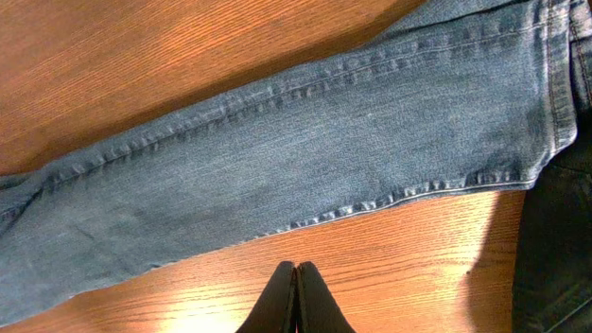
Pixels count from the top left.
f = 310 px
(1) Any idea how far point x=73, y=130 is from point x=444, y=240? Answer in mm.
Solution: around 411 millimeters
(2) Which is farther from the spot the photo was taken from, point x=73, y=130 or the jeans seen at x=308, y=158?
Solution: point x=73, y=130
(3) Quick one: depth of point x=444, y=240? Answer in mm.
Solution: around 283 millimeters
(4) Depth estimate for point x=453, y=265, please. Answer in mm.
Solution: around 286 millimeters
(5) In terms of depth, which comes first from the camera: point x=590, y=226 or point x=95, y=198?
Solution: point x=590, y=226
